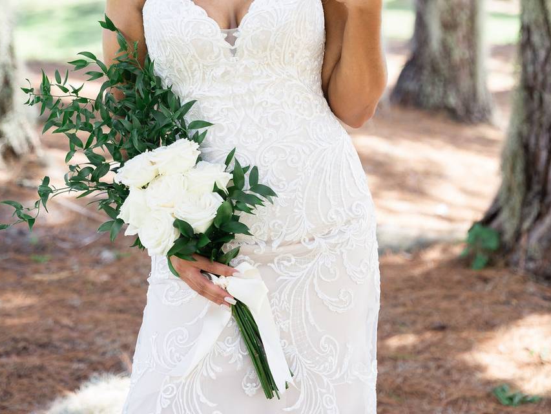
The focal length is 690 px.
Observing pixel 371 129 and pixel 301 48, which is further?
pixel 371 129

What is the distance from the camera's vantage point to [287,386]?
226cm

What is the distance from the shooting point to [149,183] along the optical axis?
6.58 ft

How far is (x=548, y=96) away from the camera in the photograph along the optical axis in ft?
15.3

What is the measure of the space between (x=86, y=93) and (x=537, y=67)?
6.14 m

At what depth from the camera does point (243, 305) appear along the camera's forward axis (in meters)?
2.16

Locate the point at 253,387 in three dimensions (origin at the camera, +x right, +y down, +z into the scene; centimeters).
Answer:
(-7, 58, 224)

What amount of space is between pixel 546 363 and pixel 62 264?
11.5ft

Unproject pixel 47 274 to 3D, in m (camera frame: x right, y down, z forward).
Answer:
(-1.71, 0.51, 5.14)

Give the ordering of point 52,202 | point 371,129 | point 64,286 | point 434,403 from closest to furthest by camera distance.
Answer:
point 434,403
point 64,286
point 52,202
point 371,129

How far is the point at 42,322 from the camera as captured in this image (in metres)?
4.37

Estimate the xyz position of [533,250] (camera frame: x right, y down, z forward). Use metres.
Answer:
(1.81, 0.31, 4.88)

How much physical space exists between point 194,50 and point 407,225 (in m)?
4.54

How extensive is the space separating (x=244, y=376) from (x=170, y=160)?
76 cm

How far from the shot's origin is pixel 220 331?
216 centimetres

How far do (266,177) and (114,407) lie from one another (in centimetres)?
166

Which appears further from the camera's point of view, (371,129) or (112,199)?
(371,129)

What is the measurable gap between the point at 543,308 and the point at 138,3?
11.2 ft

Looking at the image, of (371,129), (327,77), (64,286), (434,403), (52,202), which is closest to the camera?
(327,77)

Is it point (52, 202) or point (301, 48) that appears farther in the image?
point (52, 202)

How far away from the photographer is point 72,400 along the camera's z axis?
334cm

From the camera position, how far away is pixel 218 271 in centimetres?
209

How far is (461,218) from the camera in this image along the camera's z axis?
6775mm
